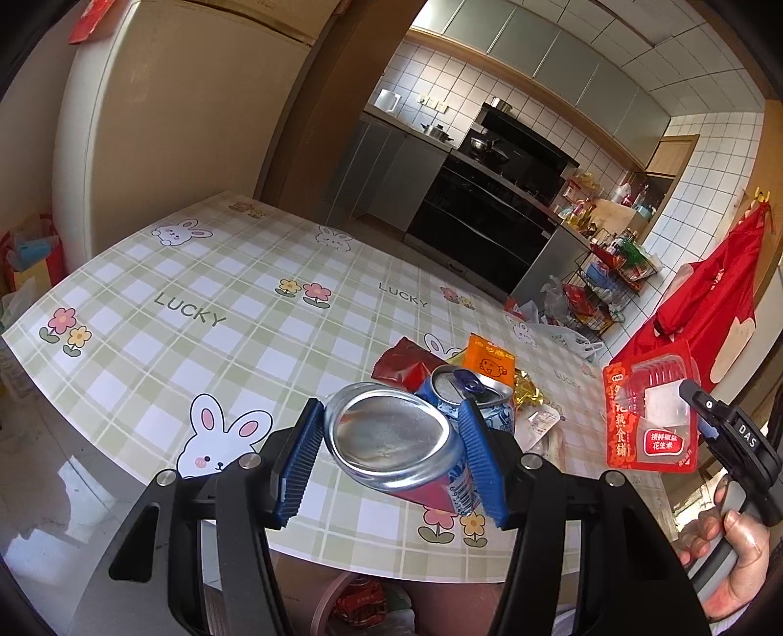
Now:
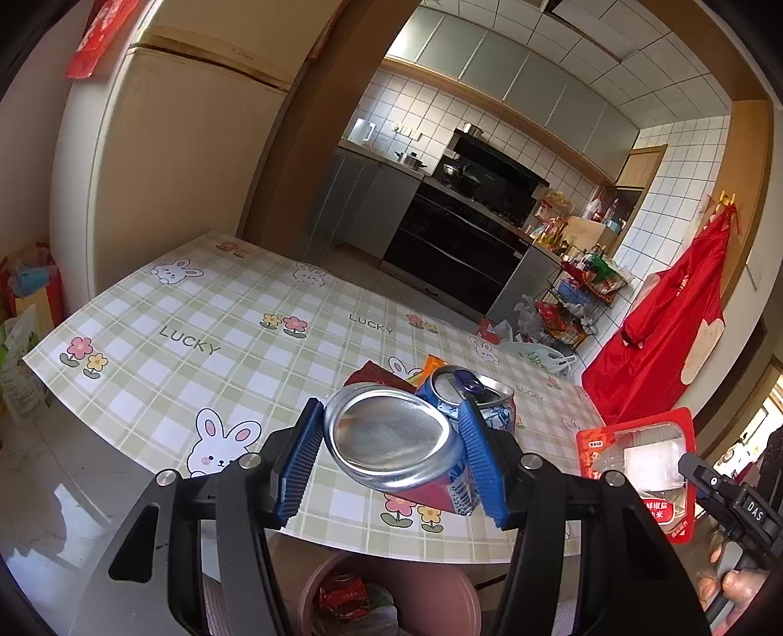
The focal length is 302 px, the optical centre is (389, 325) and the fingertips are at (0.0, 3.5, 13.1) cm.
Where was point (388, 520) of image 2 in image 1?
[426, 535]
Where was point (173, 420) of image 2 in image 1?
[162, 409]
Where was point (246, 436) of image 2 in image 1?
[253, 430]
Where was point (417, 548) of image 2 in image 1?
[459, 568]
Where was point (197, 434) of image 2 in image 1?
[191, 427]
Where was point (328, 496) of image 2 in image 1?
[355, 507]
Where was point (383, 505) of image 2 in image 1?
[421, 517]
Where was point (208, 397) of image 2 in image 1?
[208, 380]
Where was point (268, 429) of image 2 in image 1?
[280, 422]
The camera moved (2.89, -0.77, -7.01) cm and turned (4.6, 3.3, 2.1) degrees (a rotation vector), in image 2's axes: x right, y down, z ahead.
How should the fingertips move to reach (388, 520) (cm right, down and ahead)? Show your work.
Same point in image 1: (426, 535)
Lens distortion: too large to triangulate
Depth: about 27.2 cm
Right of the camera: about -0.1 cm
Down from the camera: about 20.7 cm
Offset = (right, down, depth) - fingertips = (-0.1, 20.7, 27.2) - (0.0, 3.5, 13.1) = (-0.1, 17.2, 14.1) cm
Between the fingers? no
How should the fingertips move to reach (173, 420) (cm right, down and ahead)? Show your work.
Same point in image 1: (162, 409)
Lens distortion: too large to triangulate
Depth: about 24.6 cm
Right of the camera: about -22.8 cm
Down from the camera: about 10.0 cm
Offset = (right, down, depth) - fingertips = (-22.8, 10.0, 24.6) - (0.0, 3.5, 13.1) = (-22.8, 6.5, 11.5) cm
Between the fingers? no
